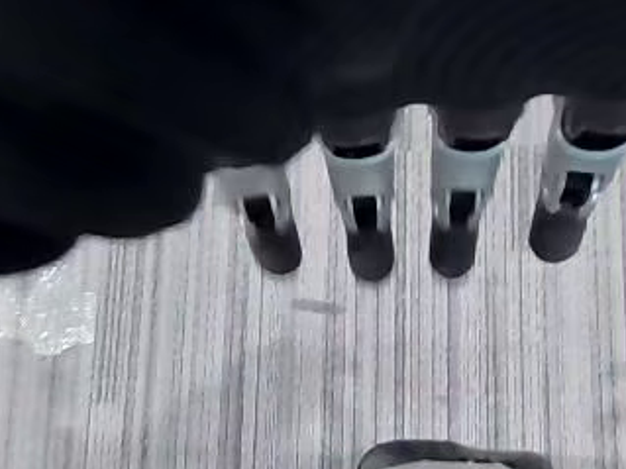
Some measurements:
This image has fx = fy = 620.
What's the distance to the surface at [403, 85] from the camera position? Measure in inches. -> Approximately 3.3 inches.
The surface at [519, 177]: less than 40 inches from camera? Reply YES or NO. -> YES
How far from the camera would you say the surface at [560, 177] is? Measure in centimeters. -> Approximately 14.7 centimeters.
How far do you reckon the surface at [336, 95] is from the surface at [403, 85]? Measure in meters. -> About 0.009 meters.
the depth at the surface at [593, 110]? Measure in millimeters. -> I'd estimate 108 millimeters.
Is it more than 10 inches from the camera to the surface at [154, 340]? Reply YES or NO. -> YES
